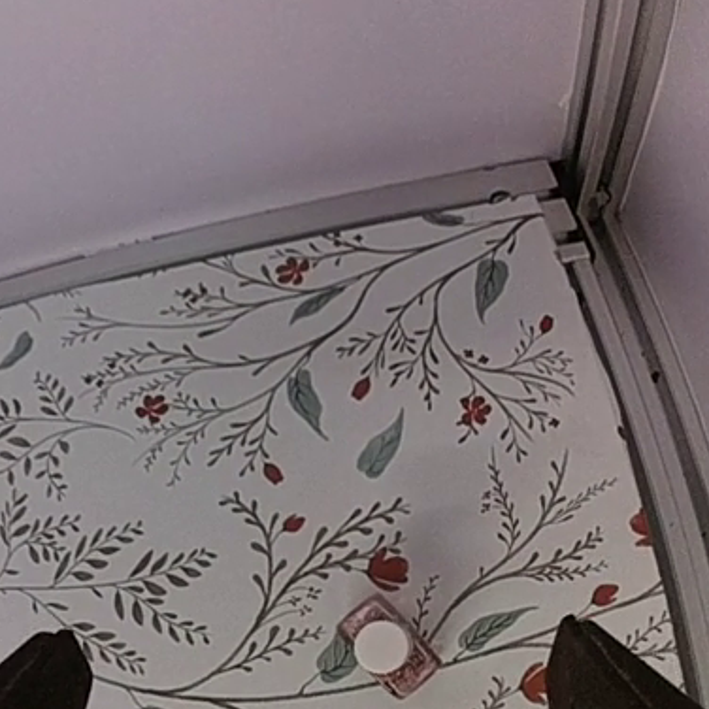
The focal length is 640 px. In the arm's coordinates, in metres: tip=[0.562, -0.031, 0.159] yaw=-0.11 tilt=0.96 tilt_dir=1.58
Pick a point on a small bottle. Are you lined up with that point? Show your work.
Small bottle: pixel (391, 653)
Where the gripper would land if lowered vertically: (361, 667)
Gap right in the image ≈ 0.009 m
Gap up in the image ≈ 0.004 m
Image right, in the arm's axes = (cos(yaw), sin(yaw)) = (cos(-0.11), sin(-0.11)) = (0.994, -0.110)
Image up, in the arm's axes = (-sin(yaw), cos(yaw)) = (0.110, 0.994)
Move = gap right * image right + gap up * image up = 0.009 * (0.994, -0.110) + 0.004 * (0.110, 0.994) = (0.009, 0.003) m
New position = tip + move = (0.562, -0.031) + (0.009, 0.003) = (0.571, -0.028) m
Distance to move = sqrt(0.009^2 + 0.003^2) = 0.009 m
Lined up (within 0.02 m)? 0.009 < 0.02, so yes
